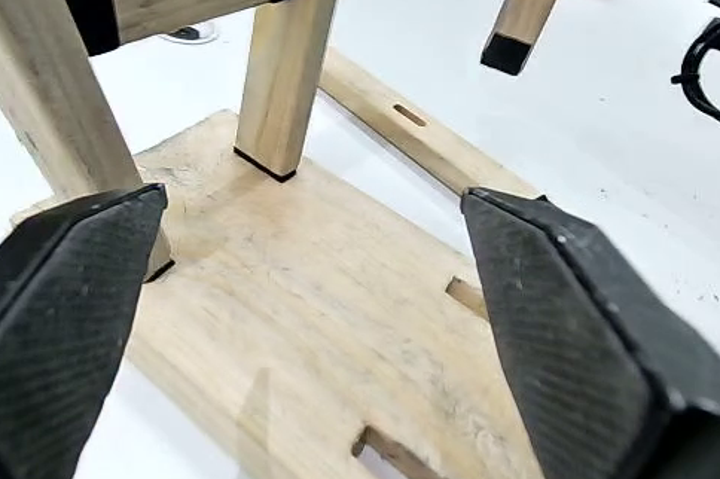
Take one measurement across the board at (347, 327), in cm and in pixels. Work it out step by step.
Physical size ≈ 14.0 cm
Edges: (254, 477), (412, 225)
Apparent size = √((412 − 254)² + (477 − 225)²) = 297 px
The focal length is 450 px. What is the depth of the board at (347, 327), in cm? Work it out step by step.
Depth = focal length × physical size ÷ apparent size = 450 × 14.0 ÷ 297 = 21.2 cm
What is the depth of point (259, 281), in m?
0.20
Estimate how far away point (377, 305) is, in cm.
20.6
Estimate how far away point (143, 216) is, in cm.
9.1
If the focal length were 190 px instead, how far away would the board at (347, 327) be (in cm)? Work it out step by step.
Depth = focal length × physical size ÷ apparent size = 190 × 14.0 ÷ 297 = 9.0 cm
